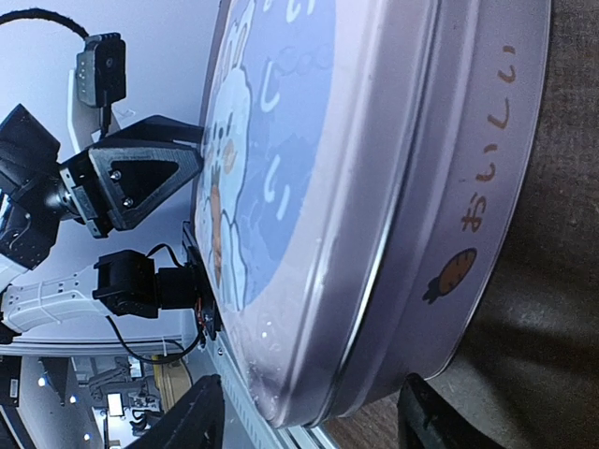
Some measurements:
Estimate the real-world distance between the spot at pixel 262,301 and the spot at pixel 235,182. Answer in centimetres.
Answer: approx. 4.9 centimeters
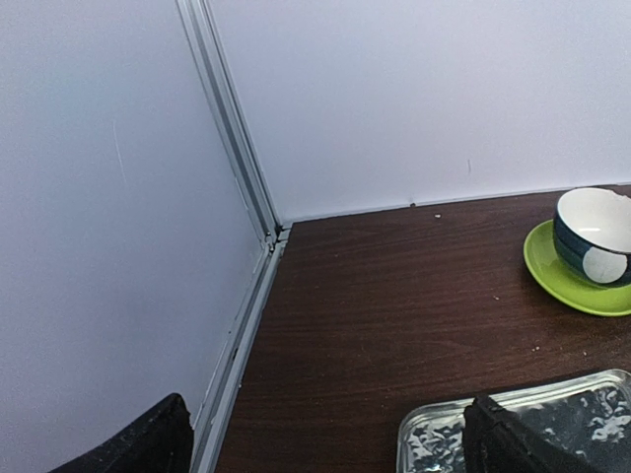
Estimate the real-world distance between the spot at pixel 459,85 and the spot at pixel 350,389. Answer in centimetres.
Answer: approx. 38.5 centimeters
